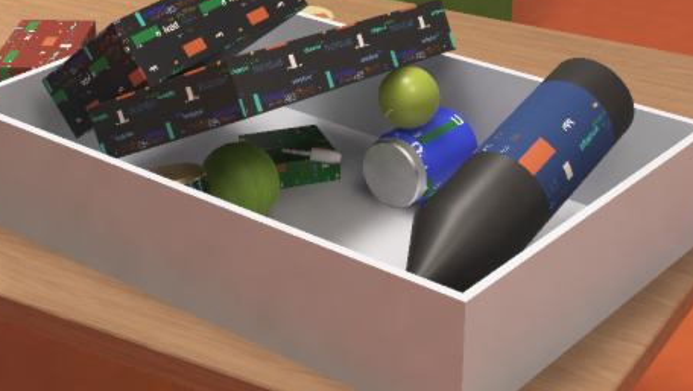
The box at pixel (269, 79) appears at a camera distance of 1.2 m.
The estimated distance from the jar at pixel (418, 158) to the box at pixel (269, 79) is 0.2 m.
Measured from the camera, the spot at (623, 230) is 1.2 m away.
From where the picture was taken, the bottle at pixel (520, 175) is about 1.2 m away.
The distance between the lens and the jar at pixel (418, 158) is 1.4 m.
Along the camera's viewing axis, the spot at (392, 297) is 1.1 m out.
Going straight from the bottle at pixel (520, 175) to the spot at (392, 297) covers 0.2 m.
